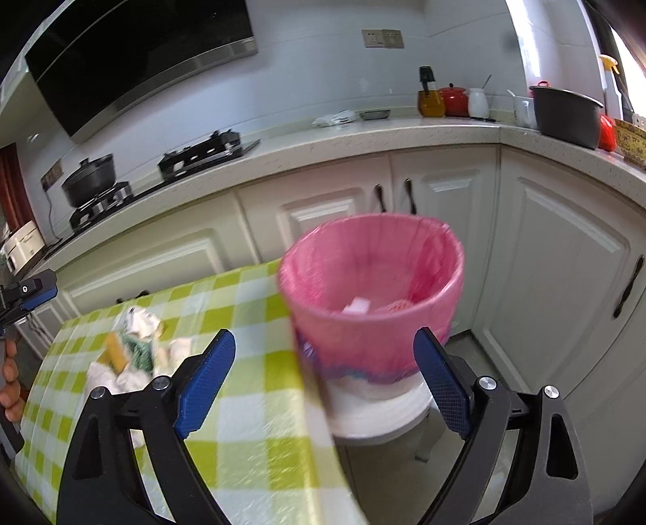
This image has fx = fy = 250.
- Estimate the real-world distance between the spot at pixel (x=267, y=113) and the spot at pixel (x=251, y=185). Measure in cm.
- About 59.7 centimeters.
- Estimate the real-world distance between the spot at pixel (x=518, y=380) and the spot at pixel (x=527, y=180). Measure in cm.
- About 55.8 centimeters.
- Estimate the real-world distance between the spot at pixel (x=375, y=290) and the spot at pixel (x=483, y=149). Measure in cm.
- About 41.0 centimeters.
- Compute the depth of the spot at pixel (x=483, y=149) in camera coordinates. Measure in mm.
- About 435 millimeters.
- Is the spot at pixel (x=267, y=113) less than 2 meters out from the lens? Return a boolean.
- True
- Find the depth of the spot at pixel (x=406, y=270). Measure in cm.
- About 42.3 centimeters.
